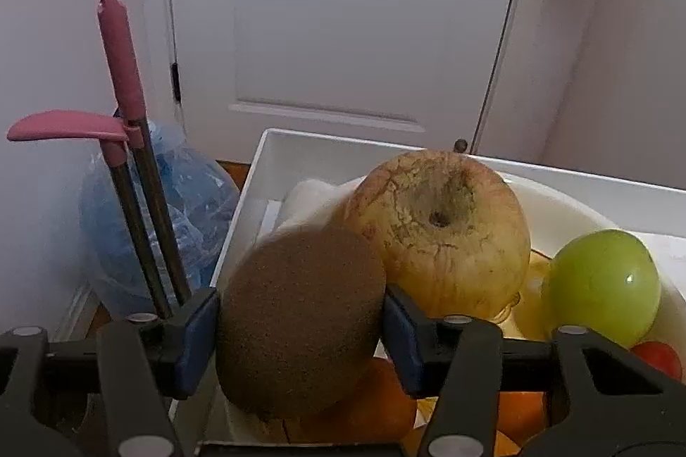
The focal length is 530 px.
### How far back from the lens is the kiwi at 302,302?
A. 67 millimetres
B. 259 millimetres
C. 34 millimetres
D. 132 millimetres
D

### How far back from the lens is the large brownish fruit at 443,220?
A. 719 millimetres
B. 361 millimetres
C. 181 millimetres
C

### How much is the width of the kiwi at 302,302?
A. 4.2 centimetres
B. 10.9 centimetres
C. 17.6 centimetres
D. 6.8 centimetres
A

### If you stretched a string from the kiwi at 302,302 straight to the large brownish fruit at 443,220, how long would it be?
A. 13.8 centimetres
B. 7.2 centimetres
B

